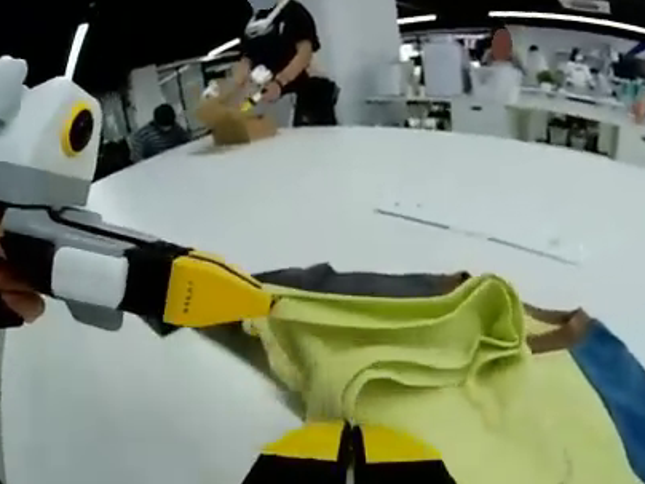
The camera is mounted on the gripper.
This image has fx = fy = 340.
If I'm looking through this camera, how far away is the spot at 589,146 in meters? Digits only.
3.30
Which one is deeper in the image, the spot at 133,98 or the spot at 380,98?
spot at 133,98
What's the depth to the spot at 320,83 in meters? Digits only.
1.50
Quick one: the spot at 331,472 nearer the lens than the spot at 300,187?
yes
